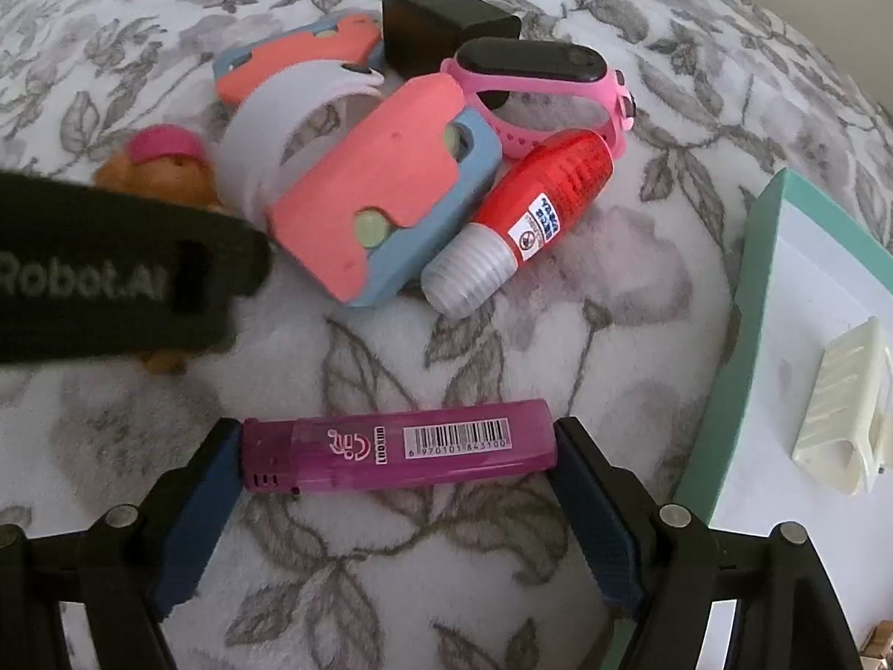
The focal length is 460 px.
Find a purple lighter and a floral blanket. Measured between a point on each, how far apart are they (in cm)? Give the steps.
Purple lighter: at (382, 451), depth ≈ 10.5 cm
Floral blanket: at (448, 612), depth ≈ 9.6 cm
Offset in the image plane ≈ 4.7 cm
Depth offset = 10.5 - 9.6 = 0.9 cm
Straight-line distance = √(offset in the image plane² + depth offset²) = √(4.7² + 0.9²) = 4.8 cm
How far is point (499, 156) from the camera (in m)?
0.127
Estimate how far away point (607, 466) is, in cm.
8.7
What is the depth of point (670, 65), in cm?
17.8
